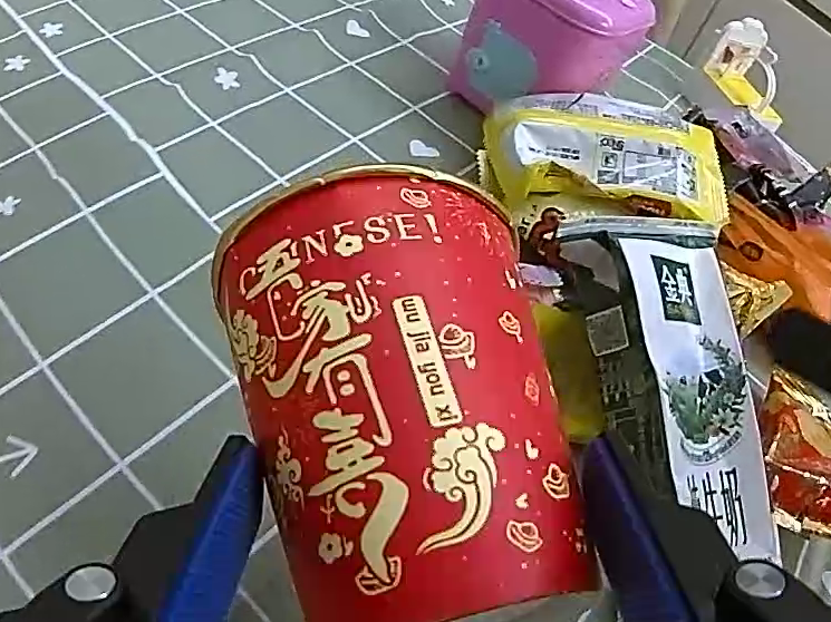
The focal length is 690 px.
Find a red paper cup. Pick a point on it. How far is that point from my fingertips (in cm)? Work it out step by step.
Where the fingertips would meet: pixel (419, 463), depth ~ 13.1 cm
Red paper cup: pixel (373, 305), depth ~ 11.0 cm
Forward = object depth - fingertip depth = 11.0 - 13.1 = -2.1 cm
Right of the fingertips ~ -0.7 cm
Down from the fingertips ~ -3.1 cm
Straight-line distance = sqrt(forward**2 + right**2 + down**2) = sqrt((-2.1)**2 + (-0.7)**2 + (-3.1)**2) = 3.8 cm
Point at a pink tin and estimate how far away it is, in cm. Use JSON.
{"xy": [552, 23], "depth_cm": 31.4}
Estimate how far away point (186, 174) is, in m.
0.283
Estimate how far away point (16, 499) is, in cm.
17.6
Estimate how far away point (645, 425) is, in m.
0.228
